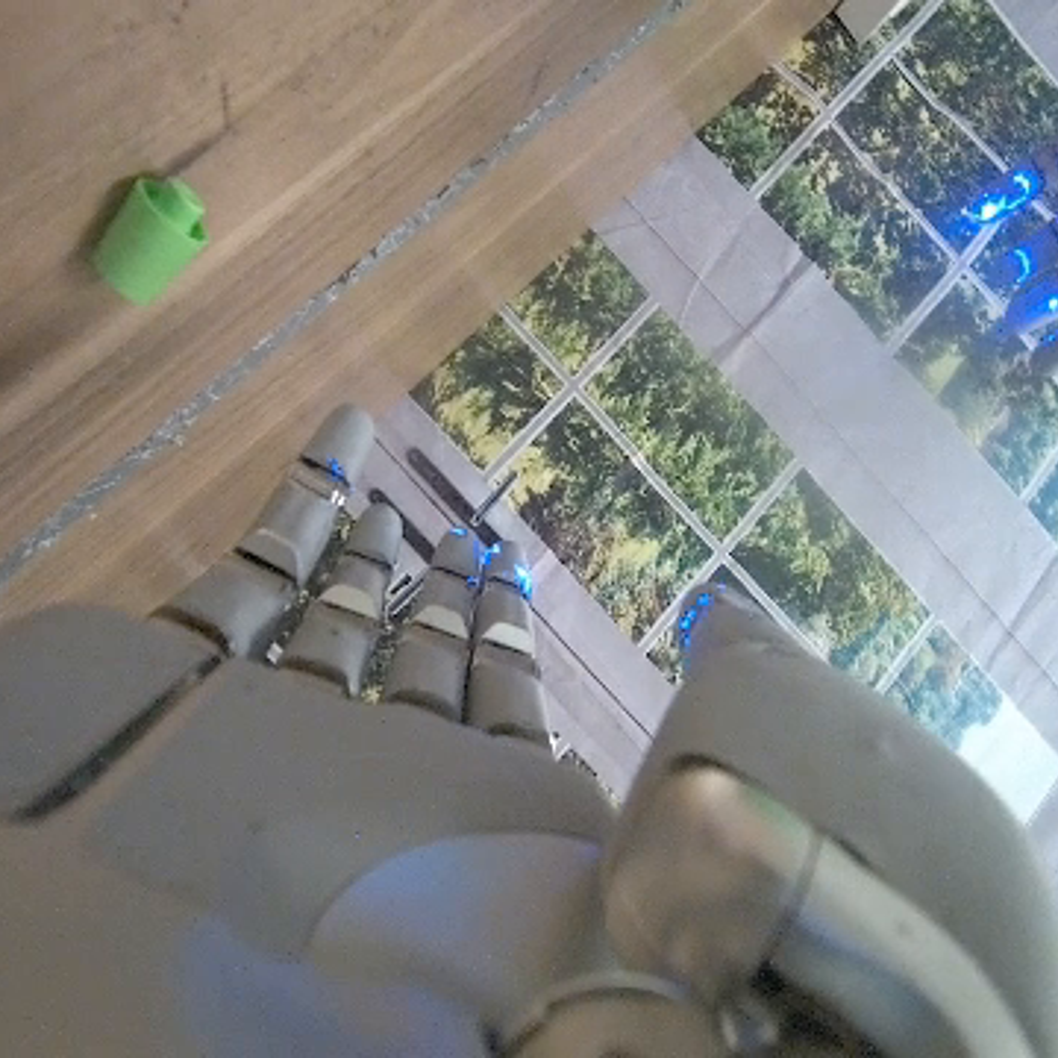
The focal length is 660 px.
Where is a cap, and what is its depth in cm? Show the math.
Location: (154, 236)
Edges: (106, 280), (189, 188)
Span in pixels = √((189 − 106)² + (280 − 188)²) = 124 px
Actual span ≈ 3.0 cm
Depth = focal length × actual span ÷ span in pixels = 660 × 3.0 ÷ 124 = 16.0 cm
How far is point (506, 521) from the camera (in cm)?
56.5
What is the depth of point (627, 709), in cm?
57.5
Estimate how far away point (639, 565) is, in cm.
58.7
